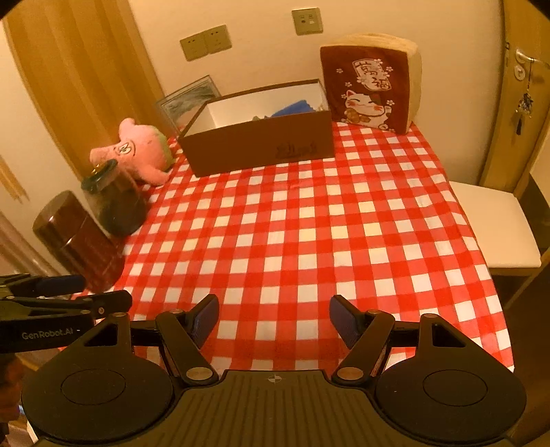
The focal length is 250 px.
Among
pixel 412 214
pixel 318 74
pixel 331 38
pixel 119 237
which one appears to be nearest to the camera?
pixel 412 214

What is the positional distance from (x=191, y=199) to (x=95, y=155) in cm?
27.3

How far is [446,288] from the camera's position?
11.64 inches

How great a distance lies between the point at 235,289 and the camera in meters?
0.38

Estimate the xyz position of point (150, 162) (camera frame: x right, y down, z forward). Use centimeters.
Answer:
(-32.0, -19.5, 58.6)

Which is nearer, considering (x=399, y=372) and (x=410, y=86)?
(x=399, y=372)

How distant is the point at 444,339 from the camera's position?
69mm

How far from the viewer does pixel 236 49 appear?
0.67 meters

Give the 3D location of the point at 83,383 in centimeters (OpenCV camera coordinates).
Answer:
(-4.7, 3.6, 4.2)

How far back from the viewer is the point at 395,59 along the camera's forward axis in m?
0.41

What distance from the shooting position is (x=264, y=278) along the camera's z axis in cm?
38.2

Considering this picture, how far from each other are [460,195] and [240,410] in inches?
41.97

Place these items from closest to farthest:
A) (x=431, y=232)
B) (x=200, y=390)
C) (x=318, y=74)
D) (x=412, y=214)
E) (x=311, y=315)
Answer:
(x=200, y=390) → (x=311, y=315) → (x=431, y=232) → (x=412, y=214) → (x=318, y=74)

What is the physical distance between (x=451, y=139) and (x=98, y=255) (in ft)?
3.89

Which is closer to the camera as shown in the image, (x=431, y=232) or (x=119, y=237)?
(x=431, y=232)

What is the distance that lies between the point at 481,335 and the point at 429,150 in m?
0.43

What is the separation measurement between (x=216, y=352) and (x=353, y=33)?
89.0cm

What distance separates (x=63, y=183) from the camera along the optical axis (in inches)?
17.71

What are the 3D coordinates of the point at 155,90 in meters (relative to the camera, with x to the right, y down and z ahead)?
(-0.427, -0.529, 0.740)

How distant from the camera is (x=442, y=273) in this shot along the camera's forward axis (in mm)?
312

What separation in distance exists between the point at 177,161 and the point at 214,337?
0.55 metres

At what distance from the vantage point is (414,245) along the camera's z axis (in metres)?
0.36

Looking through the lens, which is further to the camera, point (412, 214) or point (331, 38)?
point (331, 38)
